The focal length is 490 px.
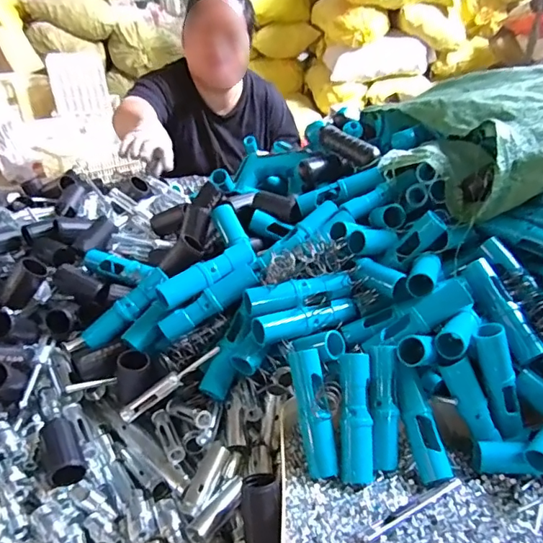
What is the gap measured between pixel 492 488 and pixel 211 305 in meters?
0.340

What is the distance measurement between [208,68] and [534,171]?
38.07 inches

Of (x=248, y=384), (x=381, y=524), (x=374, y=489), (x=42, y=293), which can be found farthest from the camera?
(x=42, y=293)

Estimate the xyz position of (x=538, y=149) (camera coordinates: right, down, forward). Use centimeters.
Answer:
(29.5, -13.3, 54.1)

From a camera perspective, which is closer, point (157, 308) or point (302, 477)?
point (302, 477)

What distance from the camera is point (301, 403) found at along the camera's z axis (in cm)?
46.1

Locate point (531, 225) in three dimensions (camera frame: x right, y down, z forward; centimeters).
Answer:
(29.4, -5.1, 54.8)

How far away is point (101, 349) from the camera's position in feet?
1.882

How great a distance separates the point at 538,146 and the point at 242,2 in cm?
98.2

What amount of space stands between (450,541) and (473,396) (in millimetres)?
138

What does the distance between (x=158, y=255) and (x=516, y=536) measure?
52.5 centimetres

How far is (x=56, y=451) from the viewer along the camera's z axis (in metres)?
0.470

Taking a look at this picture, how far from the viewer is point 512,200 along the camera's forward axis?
547 millimetres

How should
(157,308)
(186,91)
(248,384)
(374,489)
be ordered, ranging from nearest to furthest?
(374,489), (248,384), (157,308), (186,91)

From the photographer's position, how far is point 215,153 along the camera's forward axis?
1.463 m

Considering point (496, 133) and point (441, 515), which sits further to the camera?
point (496, 133)

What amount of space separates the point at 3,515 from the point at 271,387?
10.78 inches

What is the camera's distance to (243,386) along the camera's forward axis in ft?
1.700

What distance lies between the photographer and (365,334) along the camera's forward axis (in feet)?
1.687

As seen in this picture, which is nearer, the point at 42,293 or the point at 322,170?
the point at 42,293

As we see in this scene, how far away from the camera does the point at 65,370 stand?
57.7cm

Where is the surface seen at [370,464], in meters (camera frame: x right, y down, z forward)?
(0.094, 0.184, 0.446)

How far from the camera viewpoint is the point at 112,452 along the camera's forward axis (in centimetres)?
53.1
